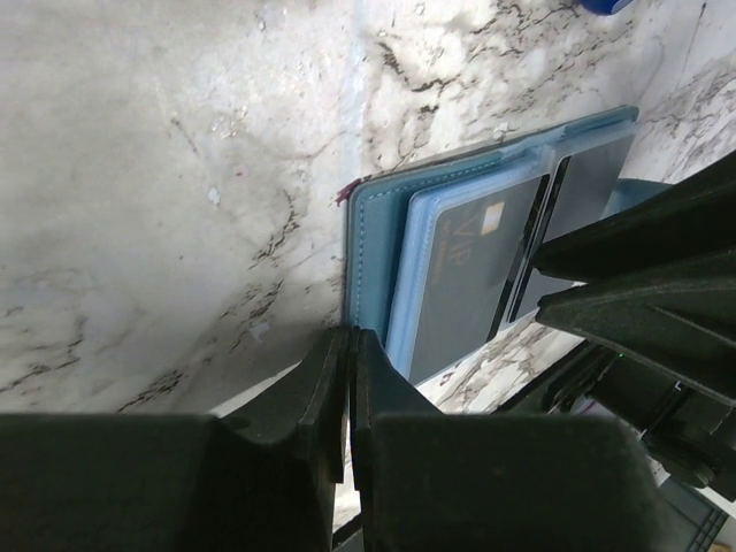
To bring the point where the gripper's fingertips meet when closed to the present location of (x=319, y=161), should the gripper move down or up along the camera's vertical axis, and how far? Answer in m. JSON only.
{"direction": "up", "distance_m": 0.048}

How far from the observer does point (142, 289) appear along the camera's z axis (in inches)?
3.87

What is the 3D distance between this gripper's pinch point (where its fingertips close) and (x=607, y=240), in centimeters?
10.6

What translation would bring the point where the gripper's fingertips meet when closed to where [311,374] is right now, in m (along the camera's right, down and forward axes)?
(-0.007, 0.002, -0.045)

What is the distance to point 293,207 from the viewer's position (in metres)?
0.113

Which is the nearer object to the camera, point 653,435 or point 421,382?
point 653,435

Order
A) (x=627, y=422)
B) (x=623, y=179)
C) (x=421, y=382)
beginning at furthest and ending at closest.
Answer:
1. (x=627, y=422)
2. (x=623, y=179)
3. (x=421, y=382)

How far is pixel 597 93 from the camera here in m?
0.178

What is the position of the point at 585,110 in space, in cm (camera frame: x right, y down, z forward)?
(8.6, -6.9, 17.9)

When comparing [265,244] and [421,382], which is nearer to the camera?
[265,244]

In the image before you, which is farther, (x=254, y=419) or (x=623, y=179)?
(x=623, y=179)

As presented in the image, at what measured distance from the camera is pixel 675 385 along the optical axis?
0.407 metres

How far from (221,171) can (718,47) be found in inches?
10.65

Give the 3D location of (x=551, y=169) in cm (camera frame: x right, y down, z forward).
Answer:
(6.6, -4.1, 16.4)

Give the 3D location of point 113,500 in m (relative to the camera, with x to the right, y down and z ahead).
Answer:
(-0.018, 0.015, 0.031)

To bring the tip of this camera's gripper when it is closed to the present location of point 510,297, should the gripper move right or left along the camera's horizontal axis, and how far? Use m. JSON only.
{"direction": "right", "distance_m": 0.067}

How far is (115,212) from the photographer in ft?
0.283

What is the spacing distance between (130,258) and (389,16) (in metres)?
0.078

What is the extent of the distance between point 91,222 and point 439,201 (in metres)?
0.087

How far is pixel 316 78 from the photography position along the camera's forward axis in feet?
0.322

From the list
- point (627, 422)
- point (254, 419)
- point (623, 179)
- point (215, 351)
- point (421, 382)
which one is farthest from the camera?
point (627, 422)

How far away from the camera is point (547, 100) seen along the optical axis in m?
0.159

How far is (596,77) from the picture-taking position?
17.1 centimetres

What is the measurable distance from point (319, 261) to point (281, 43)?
0.190 ft

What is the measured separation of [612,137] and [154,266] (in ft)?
0.592

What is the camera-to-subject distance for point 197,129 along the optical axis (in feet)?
0.288
